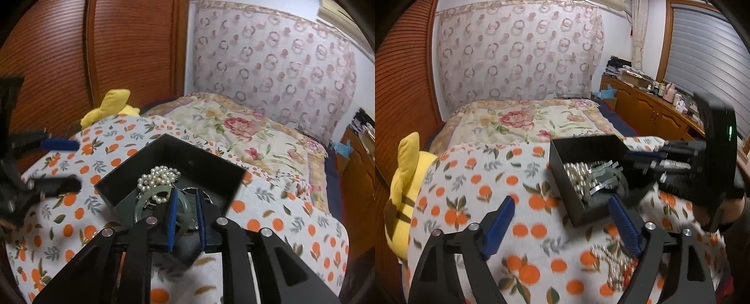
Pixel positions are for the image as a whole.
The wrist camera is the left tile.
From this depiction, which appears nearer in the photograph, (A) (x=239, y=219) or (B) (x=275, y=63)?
(A) (x=239, y=219)

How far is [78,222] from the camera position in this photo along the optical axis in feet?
0.480

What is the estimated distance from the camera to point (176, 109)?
938 mm

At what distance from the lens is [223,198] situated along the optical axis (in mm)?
192

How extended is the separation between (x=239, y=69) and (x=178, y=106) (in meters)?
1.207

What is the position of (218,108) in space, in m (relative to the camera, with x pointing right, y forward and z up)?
(0.259, 1.112, 0.408)

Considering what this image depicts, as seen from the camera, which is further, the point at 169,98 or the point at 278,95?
the point at 278,95

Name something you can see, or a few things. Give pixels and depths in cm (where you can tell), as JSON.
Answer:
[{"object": "white pearl necklace", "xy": [159, 177]}, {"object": "black open box", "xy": [199, 161], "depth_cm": 19.4}, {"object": "wooden wardrobe", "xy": [94, 54], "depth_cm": 49.0}, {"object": "pale green jade bangle", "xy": [145, 203]}]

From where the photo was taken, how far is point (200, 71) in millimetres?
1858

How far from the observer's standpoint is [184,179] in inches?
8.63

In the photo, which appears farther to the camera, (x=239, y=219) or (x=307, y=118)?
(x=307, y=118)

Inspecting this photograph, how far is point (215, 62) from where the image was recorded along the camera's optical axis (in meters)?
1.655

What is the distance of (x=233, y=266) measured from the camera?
1.82 inches

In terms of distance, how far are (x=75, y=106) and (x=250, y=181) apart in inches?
34.65

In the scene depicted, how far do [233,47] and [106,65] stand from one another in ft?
5.244

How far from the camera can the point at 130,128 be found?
326 mm

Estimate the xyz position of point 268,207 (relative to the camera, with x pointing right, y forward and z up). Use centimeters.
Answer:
(12.5, 18.4, -7.6)

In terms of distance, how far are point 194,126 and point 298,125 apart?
155.6 cm
